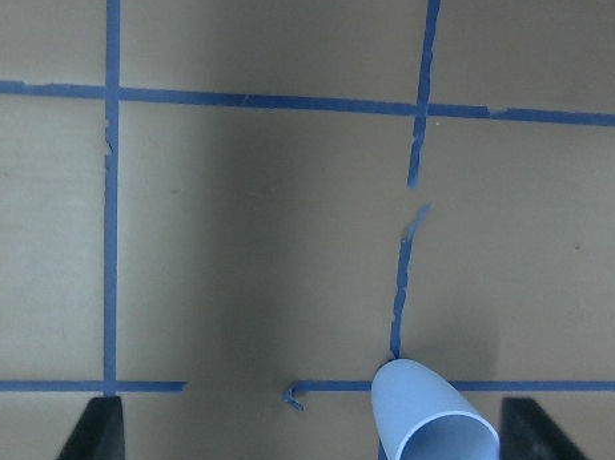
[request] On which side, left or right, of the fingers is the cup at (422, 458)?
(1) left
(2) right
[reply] 2
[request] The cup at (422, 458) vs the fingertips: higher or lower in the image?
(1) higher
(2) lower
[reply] 2
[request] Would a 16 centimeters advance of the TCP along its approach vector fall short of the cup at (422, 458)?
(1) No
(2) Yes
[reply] 2
